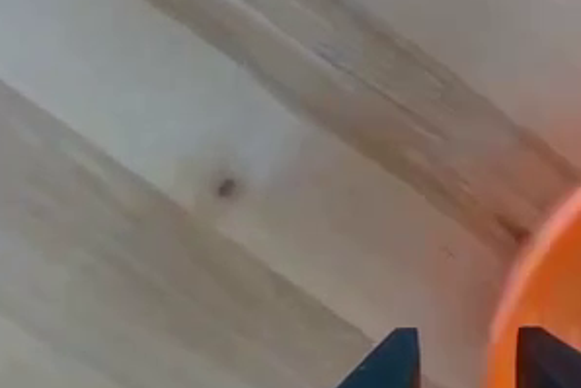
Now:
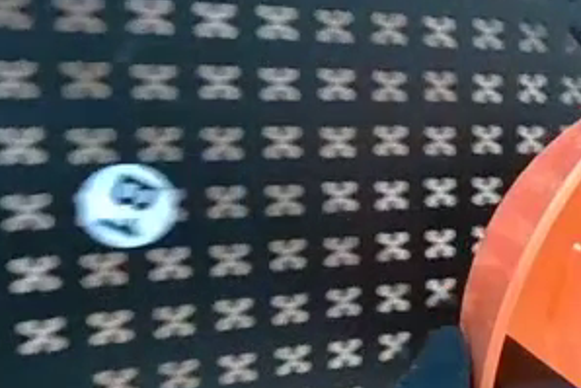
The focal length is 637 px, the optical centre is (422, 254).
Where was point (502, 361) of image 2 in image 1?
on the gripper
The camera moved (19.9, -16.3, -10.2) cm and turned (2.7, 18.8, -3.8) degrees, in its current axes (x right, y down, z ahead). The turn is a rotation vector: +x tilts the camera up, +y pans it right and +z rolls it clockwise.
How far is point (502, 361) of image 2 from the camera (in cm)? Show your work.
Match in image 1: it moves with the camera, so can't triangulate
Depth ≈ 9.0 cm
